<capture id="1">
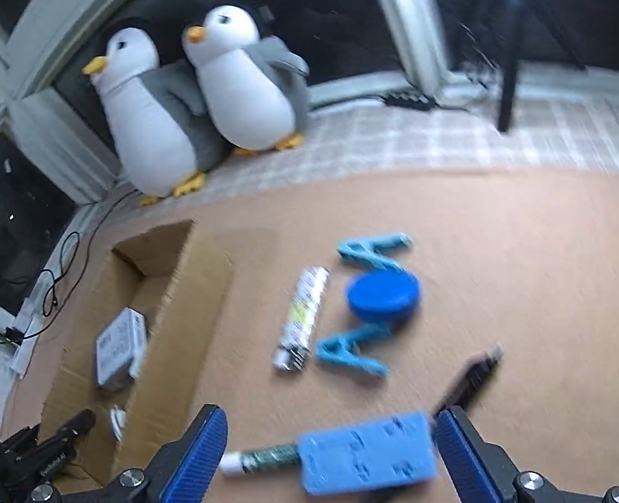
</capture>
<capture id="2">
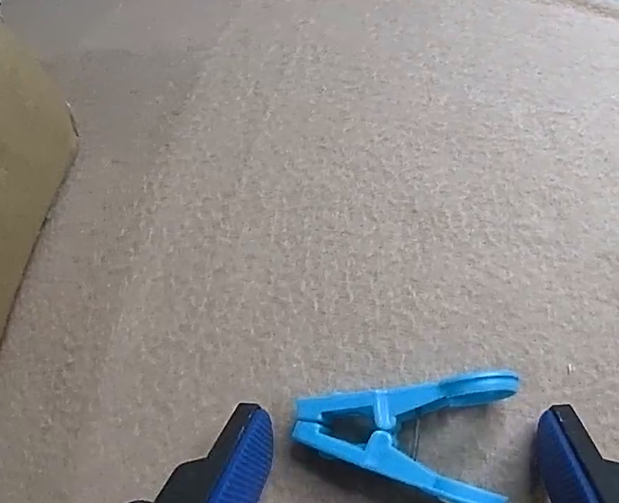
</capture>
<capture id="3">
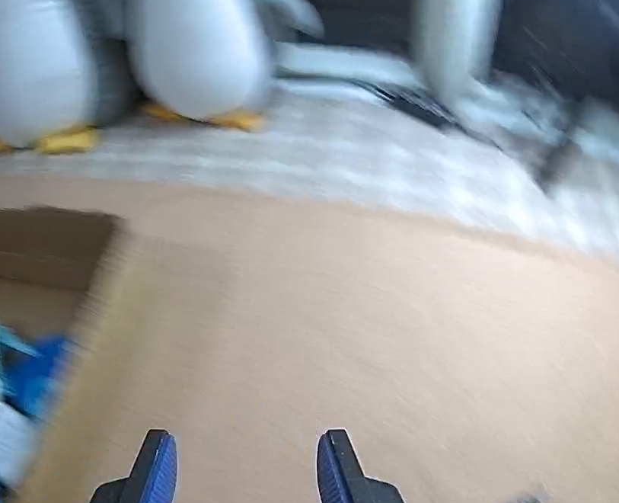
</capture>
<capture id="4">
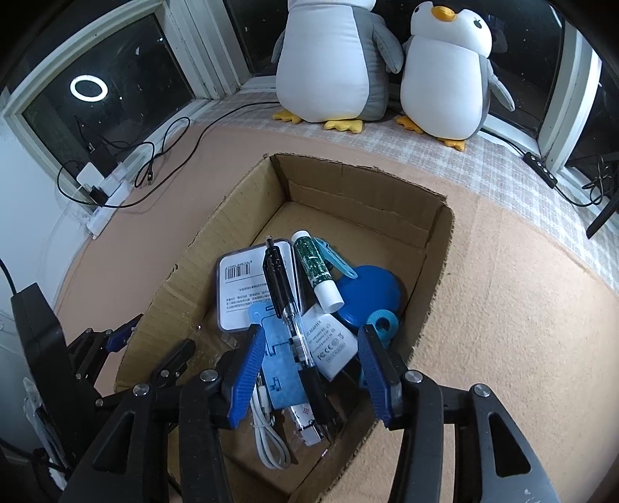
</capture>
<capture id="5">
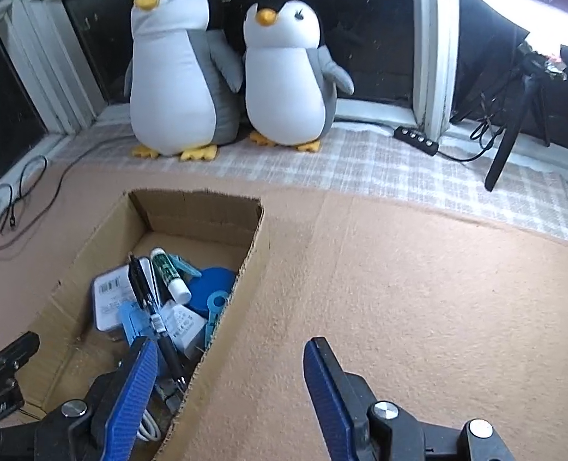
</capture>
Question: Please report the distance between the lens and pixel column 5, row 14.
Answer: 394 millimetres.

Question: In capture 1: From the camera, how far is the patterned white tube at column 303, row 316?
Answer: 244 millimetres.

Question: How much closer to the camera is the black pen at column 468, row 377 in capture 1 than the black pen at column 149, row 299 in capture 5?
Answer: 97 millimetres.

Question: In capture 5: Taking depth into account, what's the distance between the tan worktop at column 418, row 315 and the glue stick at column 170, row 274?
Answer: 230 millimetres.

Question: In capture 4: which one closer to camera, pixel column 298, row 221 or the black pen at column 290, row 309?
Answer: The black pen at column 290, row 309.

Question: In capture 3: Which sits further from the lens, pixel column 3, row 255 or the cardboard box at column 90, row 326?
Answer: Pixel column 3, row 255.

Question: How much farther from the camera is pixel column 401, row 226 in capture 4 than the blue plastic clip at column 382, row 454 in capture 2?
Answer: 86 millimetres.

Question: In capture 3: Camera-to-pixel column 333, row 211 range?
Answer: 321 millimetres.

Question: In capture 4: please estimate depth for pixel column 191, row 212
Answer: 280 millimetres.

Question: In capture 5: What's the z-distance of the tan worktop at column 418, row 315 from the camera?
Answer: 281 millimetres.

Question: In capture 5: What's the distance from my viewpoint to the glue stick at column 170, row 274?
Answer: 293 millimetres.

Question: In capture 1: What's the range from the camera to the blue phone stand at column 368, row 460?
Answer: 156 millimetres.

